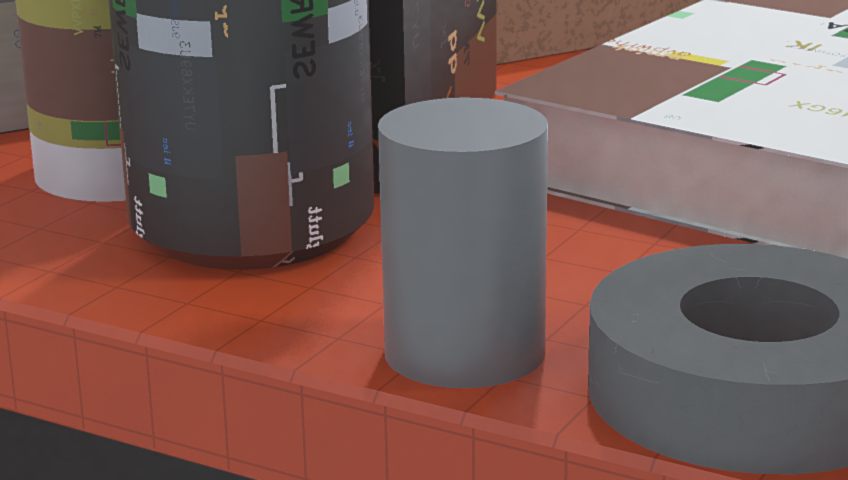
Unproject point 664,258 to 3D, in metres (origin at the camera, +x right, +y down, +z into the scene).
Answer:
(0.052, 0.004, 0.386)

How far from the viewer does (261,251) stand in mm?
425

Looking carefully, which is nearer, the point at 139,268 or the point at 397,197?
the point at 397,197

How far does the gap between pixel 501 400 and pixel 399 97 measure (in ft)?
0.407

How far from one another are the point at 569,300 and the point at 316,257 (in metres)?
0.067

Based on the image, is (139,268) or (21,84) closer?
(139,268)

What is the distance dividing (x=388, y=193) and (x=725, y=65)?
16.3cm

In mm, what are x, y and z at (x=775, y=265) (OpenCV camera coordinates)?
(75, 5, 381)

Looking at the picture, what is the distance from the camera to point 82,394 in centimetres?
41.4

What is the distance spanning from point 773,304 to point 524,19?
0.230 m

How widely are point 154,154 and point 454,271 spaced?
0.096 meters

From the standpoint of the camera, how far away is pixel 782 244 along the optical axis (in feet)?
1.440

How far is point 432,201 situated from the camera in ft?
1.173

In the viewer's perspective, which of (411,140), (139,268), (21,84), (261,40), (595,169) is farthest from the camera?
(21,84)

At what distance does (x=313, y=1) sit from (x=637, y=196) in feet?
0.349

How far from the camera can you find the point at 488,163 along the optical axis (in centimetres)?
35.4

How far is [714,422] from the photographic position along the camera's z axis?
13.22 inches

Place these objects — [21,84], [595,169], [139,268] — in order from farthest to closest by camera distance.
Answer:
[21,84], [595,169], [139,268]

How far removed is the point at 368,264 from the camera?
0.434m

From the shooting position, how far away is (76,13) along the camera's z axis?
0.458 metres

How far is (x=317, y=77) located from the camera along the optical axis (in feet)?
1.363

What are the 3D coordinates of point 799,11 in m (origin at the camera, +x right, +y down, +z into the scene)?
(0.116, -0.070, 0.547)
